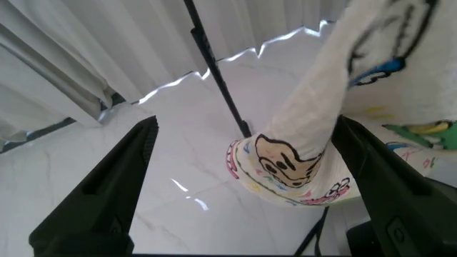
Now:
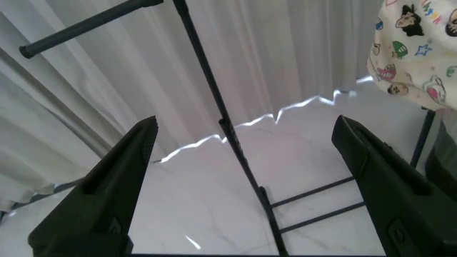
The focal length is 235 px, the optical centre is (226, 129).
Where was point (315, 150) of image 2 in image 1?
[299, 83]
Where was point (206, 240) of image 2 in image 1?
[189, 174]
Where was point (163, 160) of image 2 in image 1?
[141, 102]
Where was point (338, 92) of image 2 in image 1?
[324, 22]
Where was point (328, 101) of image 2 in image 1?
[313, 32]
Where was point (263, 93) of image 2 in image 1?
[244, 24]
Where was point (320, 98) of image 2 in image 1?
[306, 30]
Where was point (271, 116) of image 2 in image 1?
[254, 50]
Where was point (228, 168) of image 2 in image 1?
[210, 105]
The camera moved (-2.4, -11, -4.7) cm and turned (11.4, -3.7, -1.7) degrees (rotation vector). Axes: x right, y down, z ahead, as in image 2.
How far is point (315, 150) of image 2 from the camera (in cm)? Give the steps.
In image 1: (299, 83)
Lens distortion: small
Corrected for the turn = (299, 83) rotated by (-11.4, 3.7, 1.7) degrees = (315, 132)
Parallax in y = 132 - 150 = -18 px
Pixels from centre = 132 - 129 = 3 px
Depth = (focal length * move down - pixels from centre * move ahead) / parallax = (235 * (-11) - 3 * (-4.7)) / (-18) = (-2585 - (-14.1)) / (-18) = -2570.9 / (-18) = 142.8 cm
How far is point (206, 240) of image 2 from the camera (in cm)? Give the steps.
In image 1: (189, 174)
Lens distortion: small
Corrected for the turn = (189, 174) rotated by (-11.4, 3.7, 1.7) degrees = (201, 223)
Parallax in y = 223 - 240 = -17 px
Pixels from centre = 223 - 129 = 94 px
Depth = (focal length * move down - pixels from centre * move ahead) / parallax = (235 * (-11) - 94 * (-4.7)) / (-17) = (-2585 - (-441.8)) / (-17) = -2143.2 / (-17) = 126.1 cm
